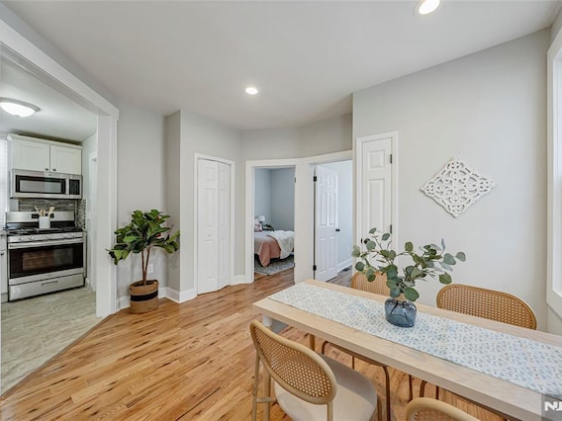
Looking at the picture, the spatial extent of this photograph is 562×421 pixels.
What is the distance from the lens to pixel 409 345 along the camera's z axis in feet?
3.15

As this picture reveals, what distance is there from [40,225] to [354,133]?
4.91m

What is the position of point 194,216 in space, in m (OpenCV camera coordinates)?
(-1.25, 0.10, 3.39)

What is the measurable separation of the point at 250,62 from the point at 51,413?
298 cm

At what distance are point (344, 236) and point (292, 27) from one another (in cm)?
391

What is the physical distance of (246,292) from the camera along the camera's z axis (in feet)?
12.0

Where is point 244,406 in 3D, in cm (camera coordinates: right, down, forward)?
(-24, 130, 153)

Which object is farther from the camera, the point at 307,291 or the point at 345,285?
the point at 345,285

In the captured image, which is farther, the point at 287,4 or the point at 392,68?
the point at 392,68

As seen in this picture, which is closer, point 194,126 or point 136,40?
point 136,40

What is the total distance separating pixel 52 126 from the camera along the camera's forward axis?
3.60 m

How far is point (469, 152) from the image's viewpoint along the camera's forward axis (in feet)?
6.47

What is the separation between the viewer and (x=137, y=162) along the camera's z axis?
125 inches

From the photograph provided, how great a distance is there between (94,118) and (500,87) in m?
4.66

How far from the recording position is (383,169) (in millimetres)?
2440

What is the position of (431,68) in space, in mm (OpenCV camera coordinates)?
(1443, -1353, 2150)

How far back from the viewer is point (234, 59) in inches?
83.1

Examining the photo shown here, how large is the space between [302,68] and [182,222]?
2.45 metres

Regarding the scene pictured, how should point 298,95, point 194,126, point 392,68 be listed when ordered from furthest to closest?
point 194,126 > point 298,95 > point 392,68

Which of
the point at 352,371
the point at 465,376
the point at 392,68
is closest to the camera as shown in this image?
the point at 465,376

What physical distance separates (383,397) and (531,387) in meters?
1.15

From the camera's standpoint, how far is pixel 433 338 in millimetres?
1005

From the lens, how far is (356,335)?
1.05 m
